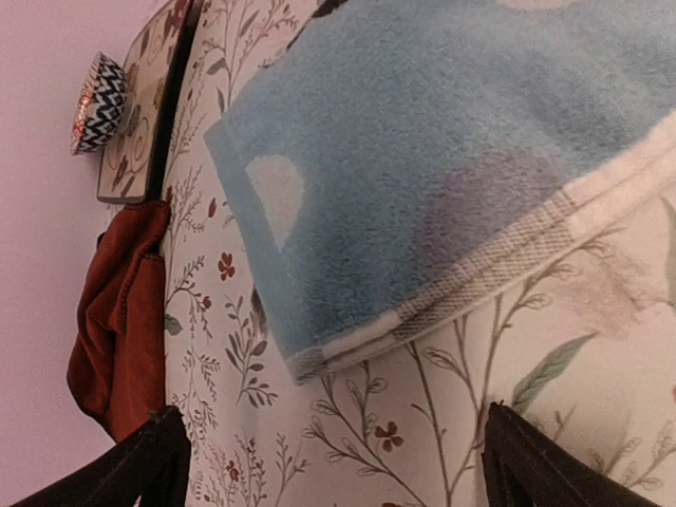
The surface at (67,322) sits 37 cm from the camera.
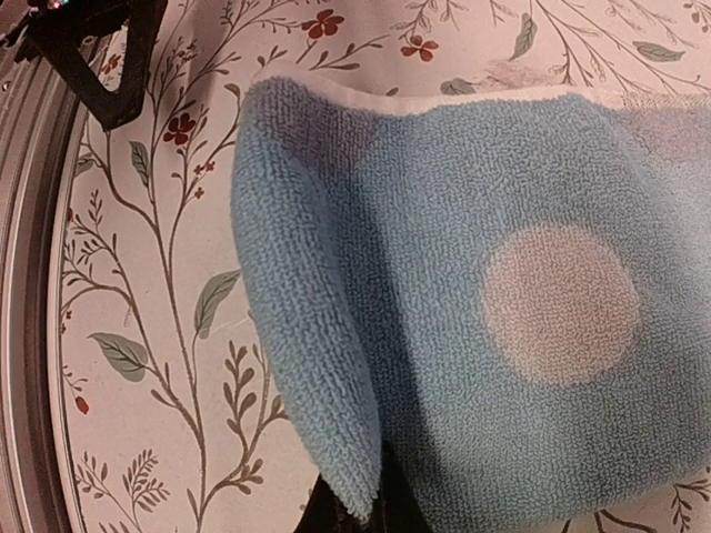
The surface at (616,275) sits 9 cm from the camera.
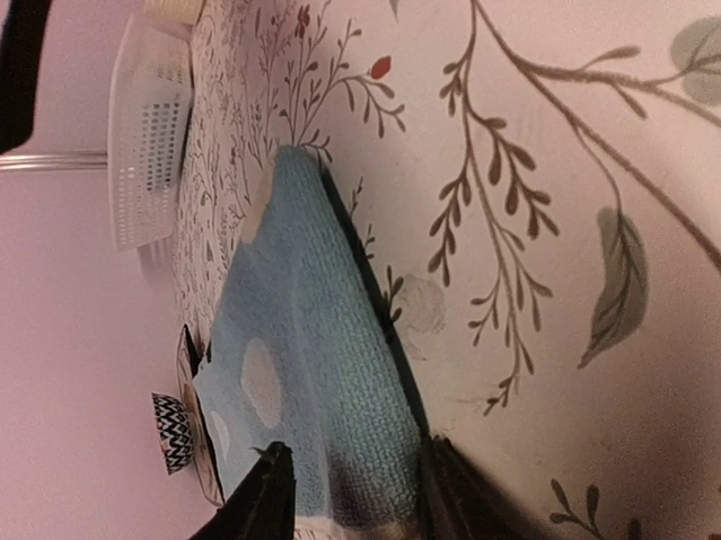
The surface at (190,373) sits 47 cm from the camera.
